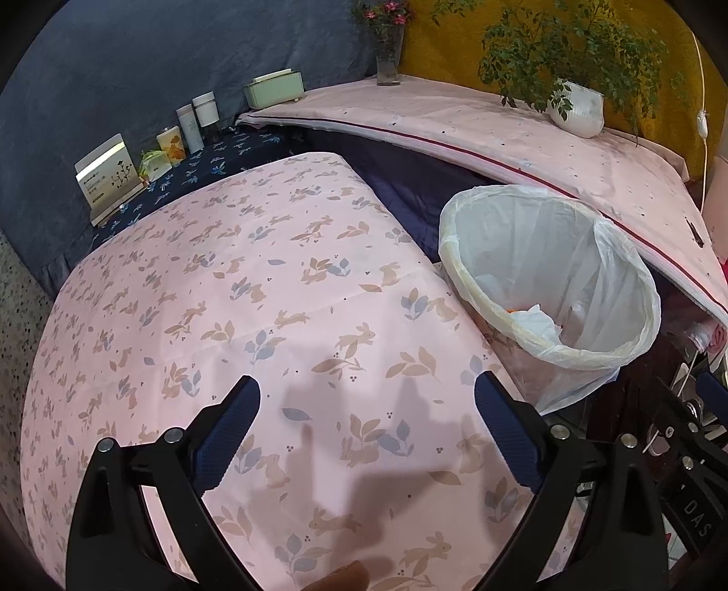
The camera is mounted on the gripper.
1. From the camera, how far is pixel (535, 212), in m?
0.311
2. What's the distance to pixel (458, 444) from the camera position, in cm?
14.6
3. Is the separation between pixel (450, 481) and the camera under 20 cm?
yes
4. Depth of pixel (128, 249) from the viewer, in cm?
34.0
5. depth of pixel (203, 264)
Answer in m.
0.284
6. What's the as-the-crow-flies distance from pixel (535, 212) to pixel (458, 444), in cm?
31.2
